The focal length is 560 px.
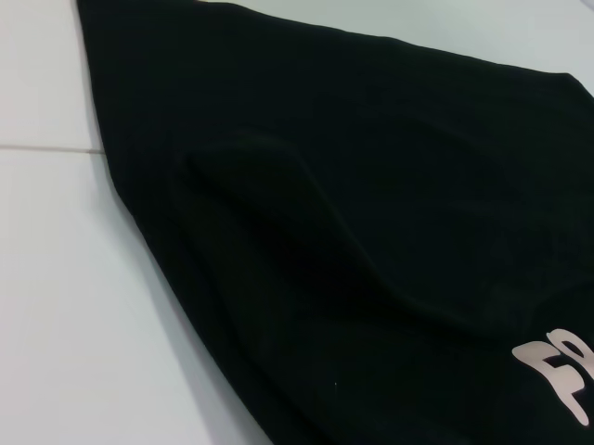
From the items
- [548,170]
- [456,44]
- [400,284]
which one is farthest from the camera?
[456,44]

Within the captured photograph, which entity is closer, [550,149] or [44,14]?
[44,14]

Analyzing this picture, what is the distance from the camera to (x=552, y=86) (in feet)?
1.929

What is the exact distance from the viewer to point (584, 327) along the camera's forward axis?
0.328 m

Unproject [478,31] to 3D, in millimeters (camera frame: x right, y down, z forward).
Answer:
(215, -224, 656)

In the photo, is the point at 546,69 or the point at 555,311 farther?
the point at 546,69

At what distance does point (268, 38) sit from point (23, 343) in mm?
306

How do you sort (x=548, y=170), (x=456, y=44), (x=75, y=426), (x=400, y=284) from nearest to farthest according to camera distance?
1. (x=75, y=426)
2. (x=400, y=284)
3. (x=548, y=170)
4. (x=456, y=44)

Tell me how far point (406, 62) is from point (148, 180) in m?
0.302

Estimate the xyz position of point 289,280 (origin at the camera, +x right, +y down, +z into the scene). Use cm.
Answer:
(-0.1, 2.5, 25.9)

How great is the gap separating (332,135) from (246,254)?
0.495 feet

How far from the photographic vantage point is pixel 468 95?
50.3cm

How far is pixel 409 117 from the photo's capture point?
429 mm

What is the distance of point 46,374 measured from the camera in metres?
0.202

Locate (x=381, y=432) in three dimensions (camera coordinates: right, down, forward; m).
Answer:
(0.036, 0.081, 0.223)

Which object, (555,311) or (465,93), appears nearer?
(555,311)

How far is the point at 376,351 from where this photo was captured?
255mm

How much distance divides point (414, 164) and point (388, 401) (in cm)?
19.4

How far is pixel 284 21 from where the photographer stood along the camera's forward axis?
1.537ft

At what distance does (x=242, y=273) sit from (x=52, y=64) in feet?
0.593

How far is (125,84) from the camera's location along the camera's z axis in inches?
12.94

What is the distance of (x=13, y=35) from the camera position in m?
0.335

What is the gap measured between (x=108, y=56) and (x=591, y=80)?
1.900ft
